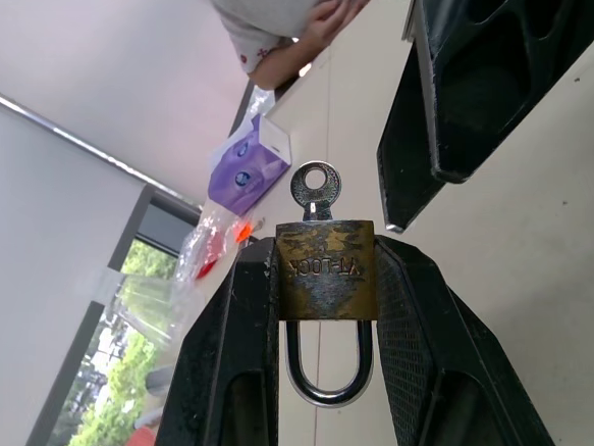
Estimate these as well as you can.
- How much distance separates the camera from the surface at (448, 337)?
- 6.3 centimetres.
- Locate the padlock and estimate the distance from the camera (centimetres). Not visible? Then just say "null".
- (323, 270), 9.3 centimetres
